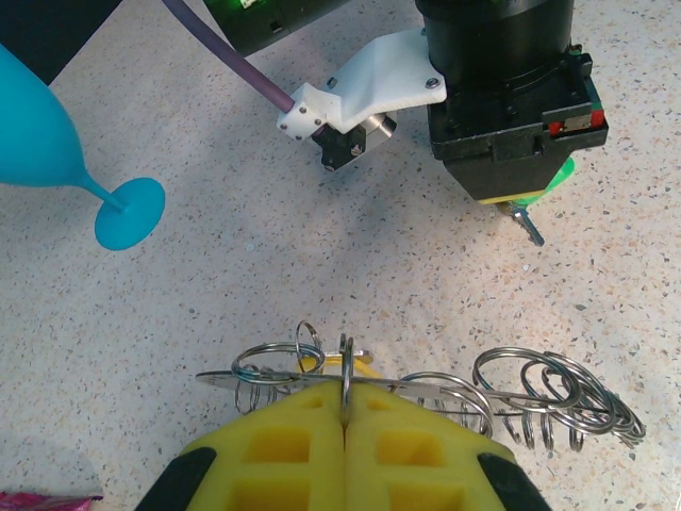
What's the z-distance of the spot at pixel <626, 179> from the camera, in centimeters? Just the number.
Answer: 24.8
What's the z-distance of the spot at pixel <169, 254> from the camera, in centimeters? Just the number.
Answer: 33.8
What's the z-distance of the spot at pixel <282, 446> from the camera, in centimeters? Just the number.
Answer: 7.3
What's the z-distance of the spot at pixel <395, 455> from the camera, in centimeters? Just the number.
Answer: 7.2
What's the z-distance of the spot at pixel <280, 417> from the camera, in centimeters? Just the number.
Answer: 7.4
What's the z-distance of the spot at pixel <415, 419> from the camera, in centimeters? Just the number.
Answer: 7.3
